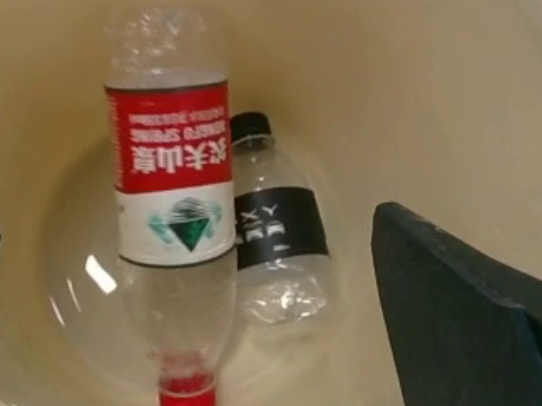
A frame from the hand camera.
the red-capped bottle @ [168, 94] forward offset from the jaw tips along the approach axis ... 0.124 m
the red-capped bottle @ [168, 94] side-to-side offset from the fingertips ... left 0.013 m
